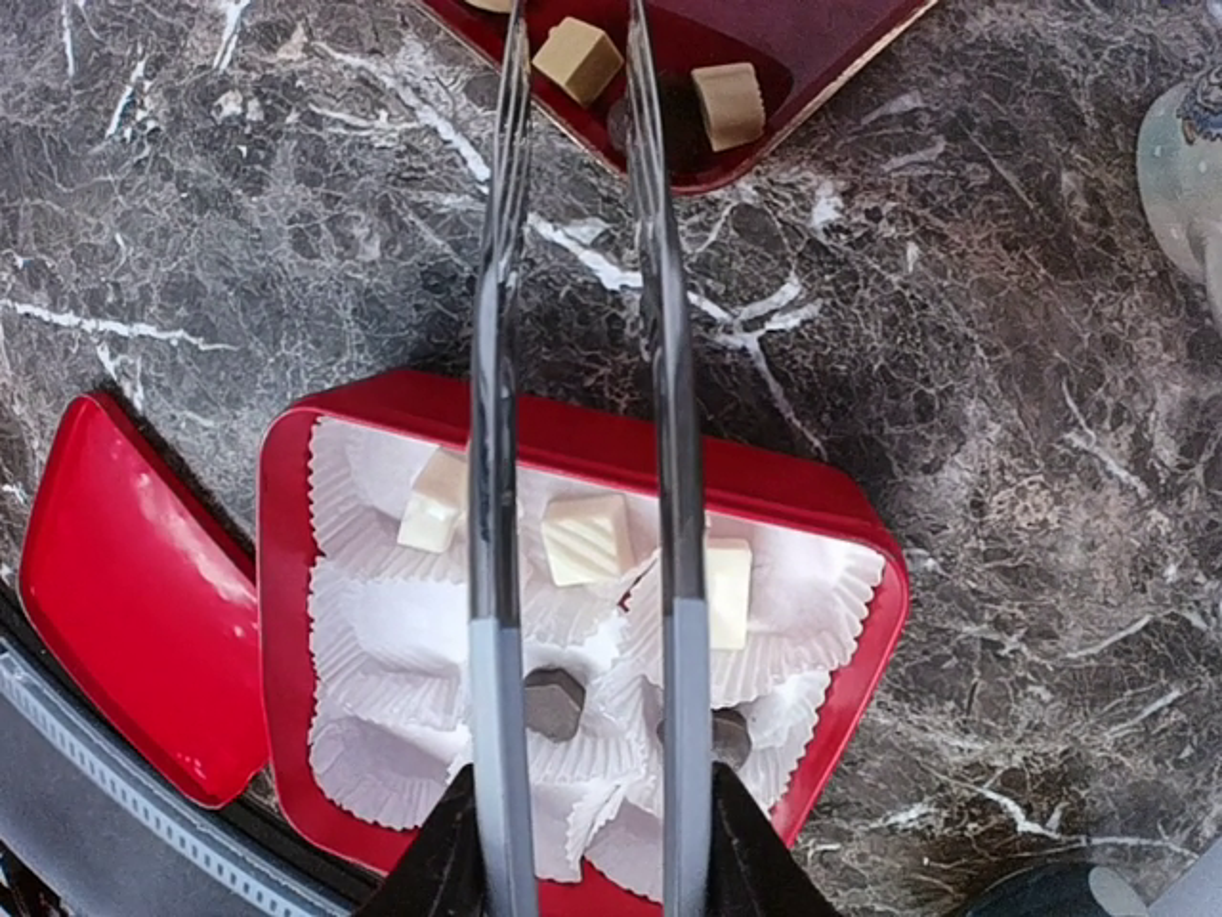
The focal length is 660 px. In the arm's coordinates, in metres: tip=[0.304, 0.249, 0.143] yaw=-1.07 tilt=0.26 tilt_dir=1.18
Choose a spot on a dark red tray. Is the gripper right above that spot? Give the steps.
Dark red tray: at (821, 48)
Going straight down, the gripper lands at: (657, 535)
Gap right in the picture: about 0.051 m
Gap up in the picture: about 0.154 m
Picture right, in the arm's axes = (cos(yaw), sin(yaw)) = (cos(-1.07), sin(-1.07)) = (0.480, -0.877)
Picture up, in the arm's axes = (-sin(yaw), cos(yaw)) = (0.877, 0.480)
Move = gap right * picture right + gap up * picture up = 0.051 * (0.480, -0.877) + 0.154 * (0.877, 0.480) = (0.160, 0.029) m
Goal = tip + move = (0.304, 0.249) + (0.160, 0.029) = (0.464, 0.278) m
Length of the move = sqrt(0.160^2 + 0.029^2) = 0.163 m
Lined up (within 0.02 m)? 0.163 >= 0.02, so no
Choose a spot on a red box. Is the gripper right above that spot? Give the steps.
Red box: at (283, 574)
Going straight down, the gripper lands at: (657, 535)
Gap right in the picture: about -0.119 m
Gap up in the picture: about -0.010 m
Picture right, in the arm's axes = (cos(yaw), sin(yaw)) = (cos(-1.07), sin(-1.07)) = (0.480, -0.877)
Picture up, in the arm's axes = (-sin(yaw), cos(yaw)) = (0.877, 0.480)
Move = gap right * picture right + gap up * picture up = -0.119 * (0.480, -0.877) + (-0.010) * (0.877, 0.480) = (-0.066, 0.100) m
Goal = tip + move = (0.304, 0.249) + (-0.066, 0.100) = (0.238, 0.349) m
Length of the move = sqrt((-0.066)^2 + 0.100^2) = 0.120 m
Lined up (within 0.02 m)? 0.120 >= 0.02, so no
